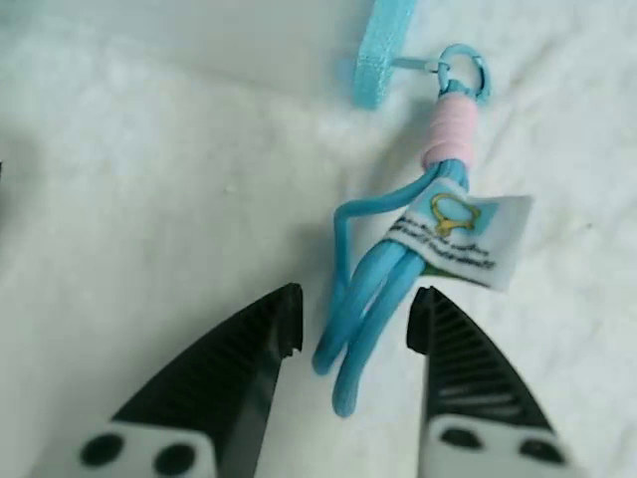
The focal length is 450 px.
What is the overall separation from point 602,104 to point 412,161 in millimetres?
67

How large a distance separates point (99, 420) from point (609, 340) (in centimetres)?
17.4

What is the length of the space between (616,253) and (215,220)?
139 mm

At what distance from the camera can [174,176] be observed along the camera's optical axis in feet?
0.579

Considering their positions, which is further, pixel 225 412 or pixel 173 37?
pixel 173 37

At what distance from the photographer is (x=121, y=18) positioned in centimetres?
19.2

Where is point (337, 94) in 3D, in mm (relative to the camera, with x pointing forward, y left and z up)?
(174, -4, 56)

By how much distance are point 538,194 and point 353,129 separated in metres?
0.070

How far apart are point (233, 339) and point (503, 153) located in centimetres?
11.1

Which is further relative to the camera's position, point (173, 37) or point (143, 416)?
point (173, 37)

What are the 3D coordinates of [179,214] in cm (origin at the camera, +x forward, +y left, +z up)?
(17.3, 5.7, 1.0)

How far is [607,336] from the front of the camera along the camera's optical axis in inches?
5.57

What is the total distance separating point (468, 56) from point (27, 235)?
0.185m

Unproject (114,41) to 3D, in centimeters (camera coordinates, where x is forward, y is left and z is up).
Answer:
(19.1, 9.0, 8.4)

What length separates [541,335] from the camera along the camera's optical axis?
0.471ft

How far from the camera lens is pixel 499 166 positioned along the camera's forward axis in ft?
0.519

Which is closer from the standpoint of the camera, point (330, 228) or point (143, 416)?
point (143, 416)

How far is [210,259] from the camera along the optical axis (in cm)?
16.8

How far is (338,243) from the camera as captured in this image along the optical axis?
0.156m

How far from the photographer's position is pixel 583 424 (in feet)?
0.454

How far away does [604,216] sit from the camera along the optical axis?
0.148m
